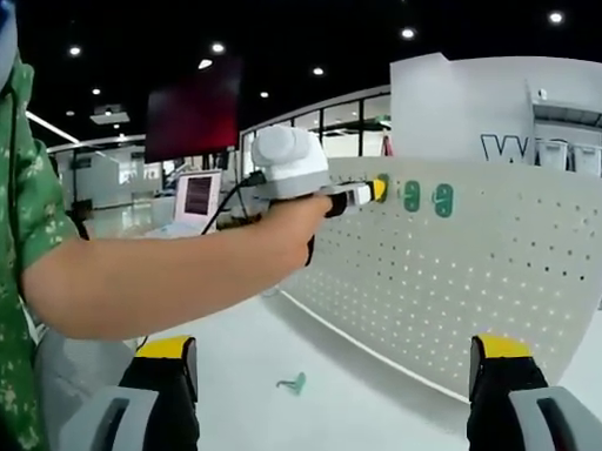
What's the z-distance of point (544, 234) from the camera? Measure in inches.
about 6.9 inches
please estimate depth for point (450, 260)
Measure in inches.
about 11.3 inches
Identify whichever of point (189, 88) and point (348, 148) lies farther from the camera.
point (348, 148)
what is distance of point (408, 176) to the camera
Measure in inches.
about 12.9 inches
Please report the distance between the lens and point (322, 75). Measure in inches.
about 137.8 inches
Estimate depth: point (355, 105). Measure in inches.
about 155.0 inches
